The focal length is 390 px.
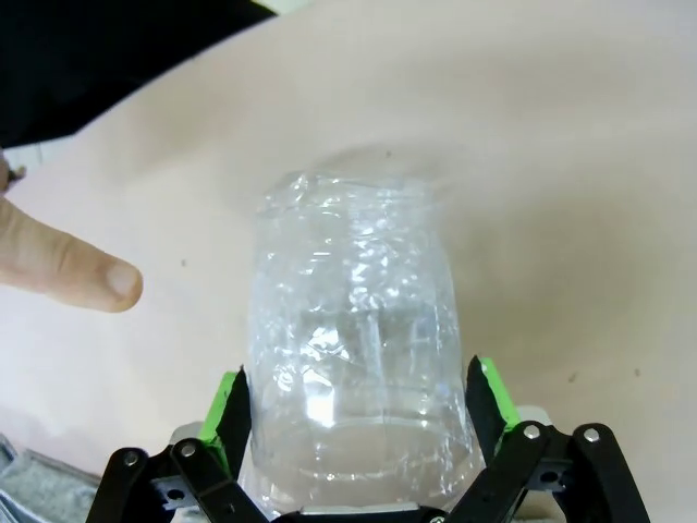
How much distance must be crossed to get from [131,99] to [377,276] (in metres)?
0.16

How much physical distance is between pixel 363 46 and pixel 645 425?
21.5 centimetres

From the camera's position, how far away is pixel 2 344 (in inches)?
12.25

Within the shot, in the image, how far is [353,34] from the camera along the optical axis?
14.1 cm

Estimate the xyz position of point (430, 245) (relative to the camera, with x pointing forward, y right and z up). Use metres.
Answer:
(0.151, 0.033, 0.009)

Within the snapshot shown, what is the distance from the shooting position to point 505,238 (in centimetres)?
14.6

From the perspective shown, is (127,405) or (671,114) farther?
(127,405)

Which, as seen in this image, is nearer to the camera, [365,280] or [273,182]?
[365,280]

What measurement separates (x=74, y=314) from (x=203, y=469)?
224mm

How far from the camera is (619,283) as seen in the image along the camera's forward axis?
0.446 feet

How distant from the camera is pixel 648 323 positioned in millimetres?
135

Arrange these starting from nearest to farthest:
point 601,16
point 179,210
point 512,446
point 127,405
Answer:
point 512,446
point 601,16
point 179,210
point 127,405

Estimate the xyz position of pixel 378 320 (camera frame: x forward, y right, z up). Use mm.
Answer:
(142, 12, -18)

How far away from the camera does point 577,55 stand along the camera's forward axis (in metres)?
0.12

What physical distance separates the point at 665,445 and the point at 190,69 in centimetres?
30.5

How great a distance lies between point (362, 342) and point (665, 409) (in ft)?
0.51

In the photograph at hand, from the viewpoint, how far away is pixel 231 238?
18.2 centimetres

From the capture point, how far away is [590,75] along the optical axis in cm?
11.9

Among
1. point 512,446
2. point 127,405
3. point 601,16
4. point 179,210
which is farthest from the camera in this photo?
point 127,405

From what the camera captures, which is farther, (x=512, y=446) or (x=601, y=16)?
(x=601, y=16)

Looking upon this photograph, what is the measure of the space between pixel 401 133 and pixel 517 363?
10.7 centimetres

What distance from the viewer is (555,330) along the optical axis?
149mm

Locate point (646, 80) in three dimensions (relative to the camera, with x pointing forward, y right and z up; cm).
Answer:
(11.1, 11.7, 7.4)
